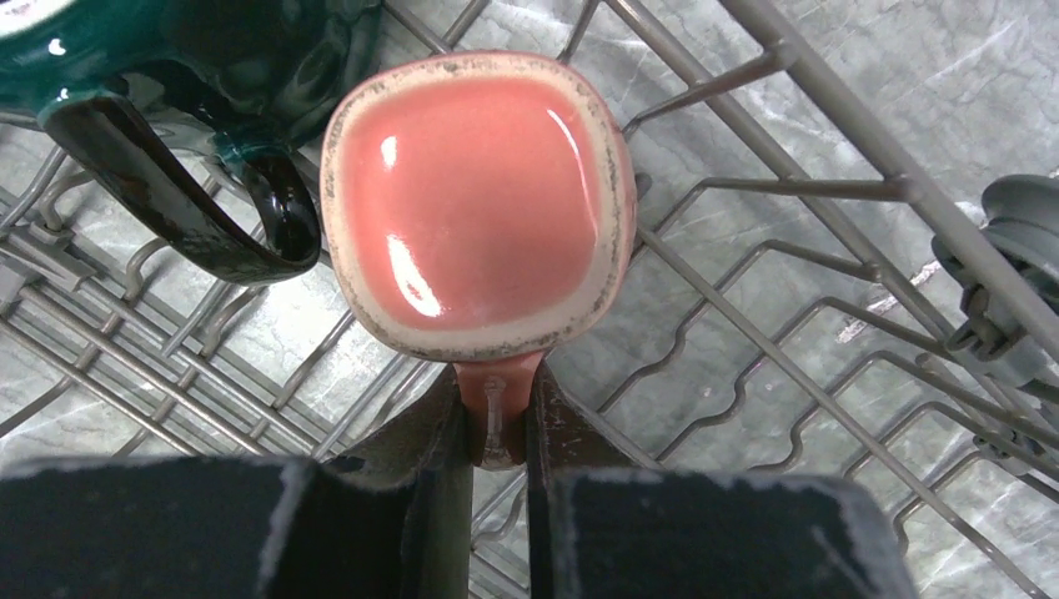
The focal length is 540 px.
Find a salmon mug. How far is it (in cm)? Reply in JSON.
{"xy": [475, 201], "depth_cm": 7.7}
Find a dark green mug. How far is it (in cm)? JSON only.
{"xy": [187, 50], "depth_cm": 8.6}
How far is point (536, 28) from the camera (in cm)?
16.0
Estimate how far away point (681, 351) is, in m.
0.19
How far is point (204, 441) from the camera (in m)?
0.19
